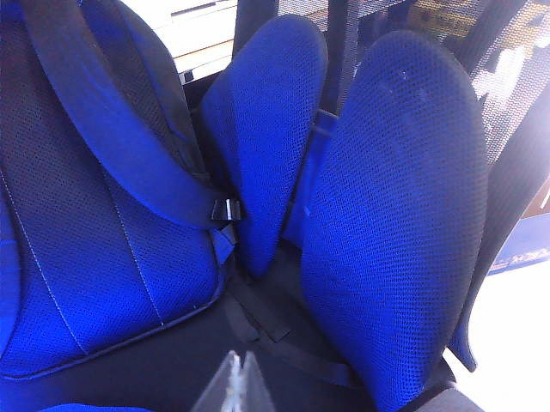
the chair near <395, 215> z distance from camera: 32.4 cm
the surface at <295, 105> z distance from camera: 39.6 cm
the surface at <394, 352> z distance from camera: 34.8 cm
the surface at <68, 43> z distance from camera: 38.2 cm
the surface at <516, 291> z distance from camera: 128.9 cm
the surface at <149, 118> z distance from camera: 46.3 cm
